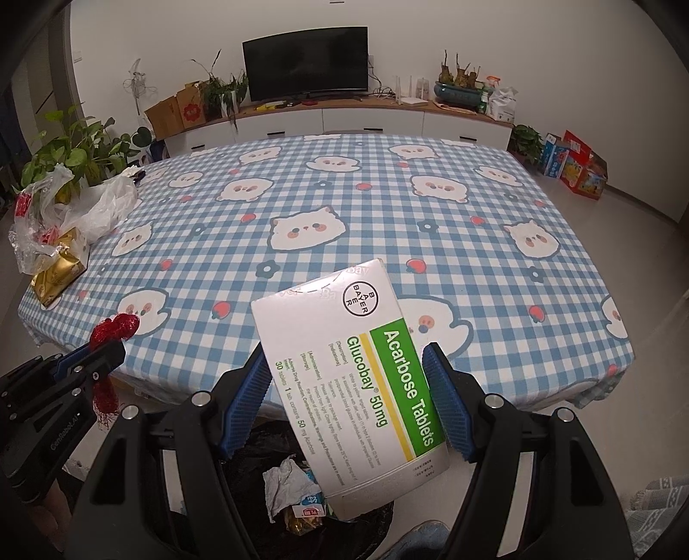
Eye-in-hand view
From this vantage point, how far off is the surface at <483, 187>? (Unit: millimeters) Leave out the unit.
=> 427
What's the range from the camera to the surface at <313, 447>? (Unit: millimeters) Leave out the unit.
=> 92
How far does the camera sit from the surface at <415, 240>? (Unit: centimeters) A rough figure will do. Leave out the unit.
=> 33
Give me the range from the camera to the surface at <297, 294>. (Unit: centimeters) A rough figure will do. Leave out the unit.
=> 11
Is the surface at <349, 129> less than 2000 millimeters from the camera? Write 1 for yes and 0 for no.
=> 1
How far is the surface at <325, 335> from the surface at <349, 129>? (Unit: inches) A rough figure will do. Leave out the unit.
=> 60
